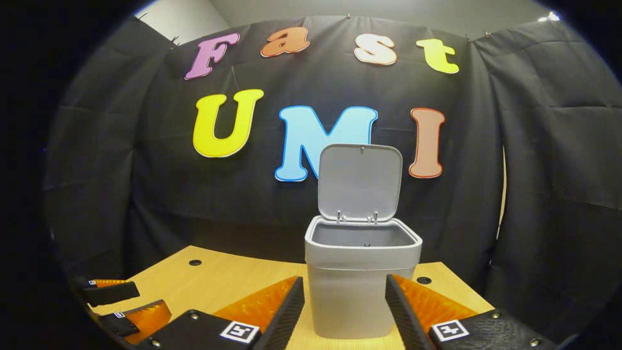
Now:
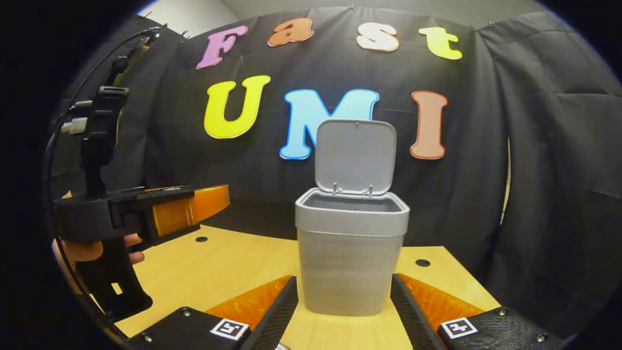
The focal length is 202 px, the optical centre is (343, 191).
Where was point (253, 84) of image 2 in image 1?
[245, 98]
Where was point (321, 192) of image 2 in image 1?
[325, 220]
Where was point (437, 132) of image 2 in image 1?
[435, 150]
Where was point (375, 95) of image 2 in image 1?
[374, 113]
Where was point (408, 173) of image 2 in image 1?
[407, 192]
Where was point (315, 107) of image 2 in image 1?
[312, 126]
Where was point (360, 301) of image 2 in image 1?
[371, 325]
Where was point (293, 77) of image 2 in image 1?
[288, 92]
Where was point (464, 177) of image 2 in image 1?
[461, 194]
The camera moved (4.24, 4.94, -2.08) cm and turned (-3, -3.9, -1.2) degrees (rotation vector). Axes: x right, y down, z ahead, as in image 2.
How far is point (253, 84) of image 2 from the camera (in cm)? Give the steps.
In image 1: (245, 98)
Lens distortion: too large to triangulate
Depth ≈ 65.6 cm
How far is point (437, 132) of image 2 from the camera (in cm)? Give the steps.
In image 1: (435, 150)
Lens distortion: too large to triangulate
Depth ≈ 69.9 cm
